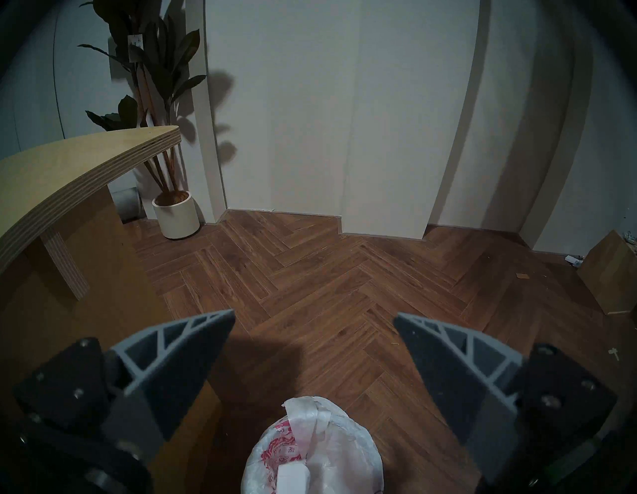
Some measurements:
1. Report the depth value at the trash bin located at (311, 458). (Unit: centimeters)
It's about 44.6 centimeters away.
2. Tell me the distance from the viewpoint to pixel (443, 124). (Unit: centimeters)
It's roughly 106.1 centimeters from the lens.
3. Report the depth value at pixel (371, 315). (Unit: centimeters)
The depth is 97.0 centimeters.
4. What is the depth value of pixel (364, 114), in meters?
The depth is 1.079 meters.
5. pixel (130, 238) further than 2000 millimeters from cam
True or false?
False.
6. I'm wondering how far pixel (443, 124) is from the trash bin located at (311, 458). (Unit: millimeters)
I'd say 1338 millimeters.
